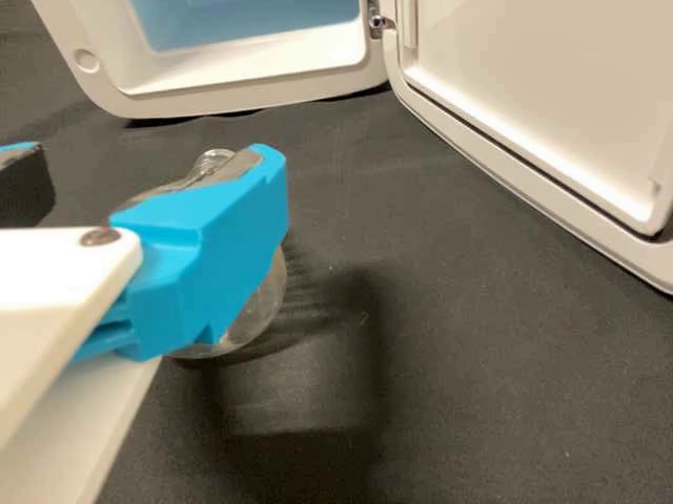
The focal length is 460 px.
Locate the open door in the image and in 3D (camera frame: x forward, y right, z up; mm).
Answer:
[526, 105], at (237, 100, 76)

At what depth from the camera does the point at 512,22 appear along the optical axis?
22.4 cm

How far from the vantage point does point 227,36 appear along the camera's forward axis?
0.461 m

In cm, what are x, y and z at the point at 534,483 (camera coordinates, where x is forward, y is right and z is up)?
(16.1, 7.0, -8.1)

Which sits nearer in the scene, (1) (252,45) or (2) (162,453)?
(2) (162,453)

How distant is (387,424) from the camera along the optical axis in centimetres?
18.5

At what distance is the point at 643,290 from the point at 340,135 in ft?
0.729

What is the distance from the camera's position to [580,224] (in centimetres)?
22.6

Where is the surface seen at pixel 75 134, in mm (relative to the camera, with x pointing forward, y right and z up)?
(429, -239, 110)

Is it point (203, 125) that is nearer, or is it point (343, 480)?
point (343, 480)

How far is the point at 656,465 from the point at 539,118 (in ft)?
0.522

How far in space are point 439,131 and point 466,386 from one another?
193 mm

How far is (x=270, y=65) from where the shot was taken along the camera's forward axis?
15.56 inches

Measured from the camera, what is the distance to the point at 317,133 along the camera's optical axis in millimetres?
358

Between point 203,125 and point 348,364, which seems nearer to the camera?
point 348,364

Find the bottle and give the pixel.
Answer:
(247, 309)

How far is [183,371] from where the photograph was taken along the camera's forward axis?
22.0 centimetres

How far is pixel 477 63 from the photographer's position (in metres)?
0.261

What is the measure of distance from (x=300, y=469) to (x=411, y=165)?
0.667 feet
